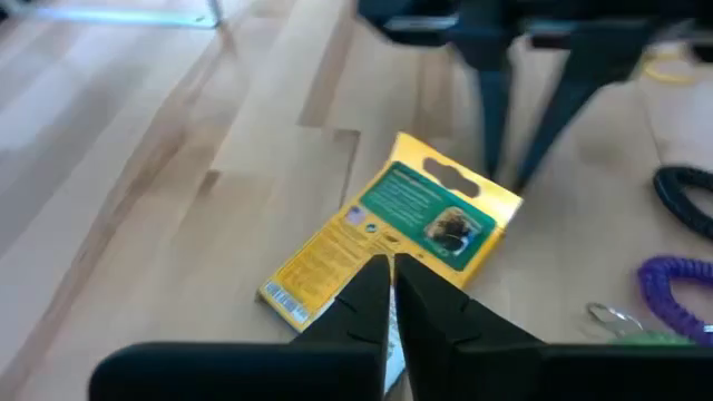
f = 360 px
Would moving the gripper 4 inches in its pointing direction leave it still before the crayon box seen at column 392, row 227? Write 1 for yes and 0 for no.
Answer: 0
